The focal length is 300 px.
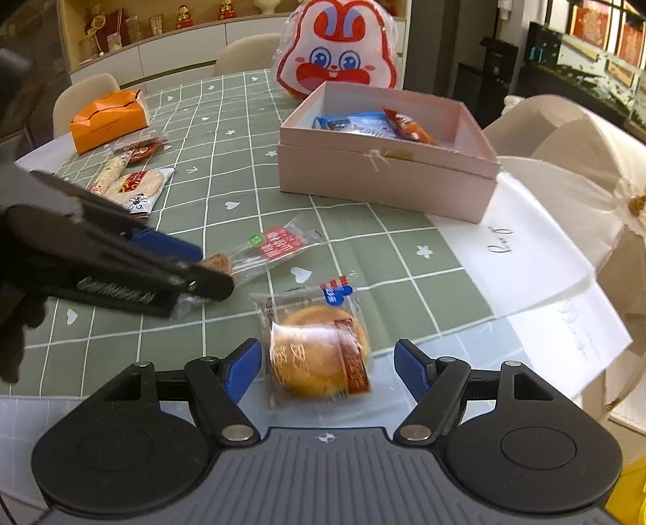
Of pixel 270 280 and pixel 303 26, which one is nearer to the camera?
pixel 270 280

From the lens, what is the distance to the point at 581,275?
0.677ft

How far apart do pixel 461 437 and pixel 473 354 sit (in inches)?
5.62

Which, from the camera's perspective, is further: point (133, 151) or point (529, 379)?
point (133, 151)

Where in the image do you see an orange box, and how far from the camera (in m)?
(109,117), 0.384 m

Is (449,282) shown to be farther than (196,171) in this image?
No

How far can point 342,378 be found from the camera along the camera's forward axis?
12.8 centimetres

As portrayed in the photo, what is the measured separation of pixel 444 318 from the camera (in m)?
0.192

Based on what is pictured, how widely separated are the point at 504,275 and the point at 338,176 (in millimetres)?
167

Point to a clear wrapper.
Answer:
[319,355]

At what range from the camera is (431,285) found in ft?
0.690

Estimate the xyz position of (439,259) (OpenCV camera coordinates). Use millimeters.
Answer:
(89, -10, 227)

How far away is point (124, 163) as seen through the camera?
0.322 meters

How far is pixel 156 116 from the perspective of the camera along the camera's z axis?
478 mm

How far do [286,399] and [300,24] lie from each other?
1.720 feet

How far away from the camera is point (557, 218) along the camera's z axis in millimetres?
314

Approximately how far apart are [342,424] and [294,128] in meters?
0.225

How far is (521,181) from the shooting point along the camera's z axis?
0.343 metres

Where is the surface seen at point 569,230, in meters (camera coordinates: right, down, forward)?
(0.326, -0.057, 0.305)
